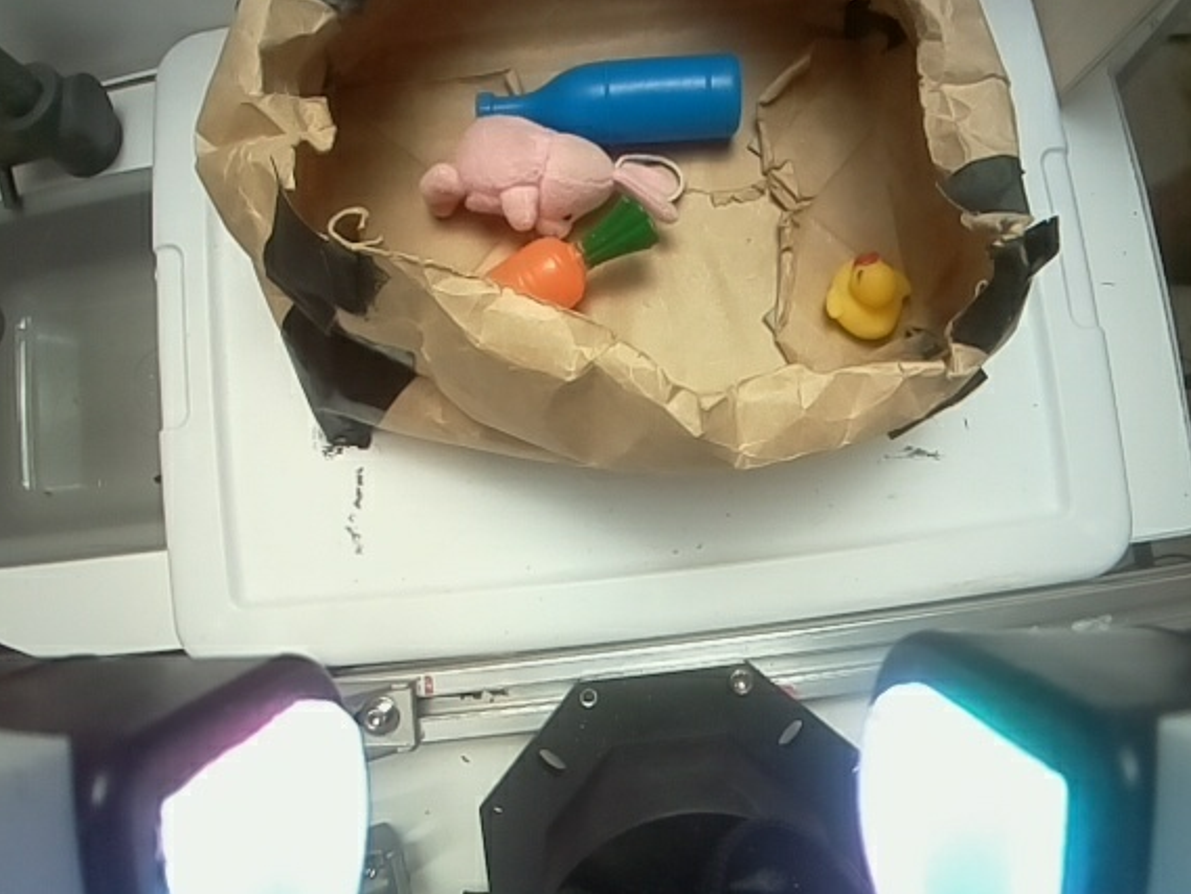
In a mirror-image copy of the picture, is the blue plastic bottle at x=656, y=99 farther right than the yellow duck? Yes
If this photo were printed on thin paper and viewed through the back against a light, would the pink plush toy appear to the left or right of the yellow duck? Right
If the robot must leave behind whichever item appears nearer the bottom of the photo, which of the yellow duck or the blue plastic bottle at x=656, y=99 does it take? The blue plastic bottle
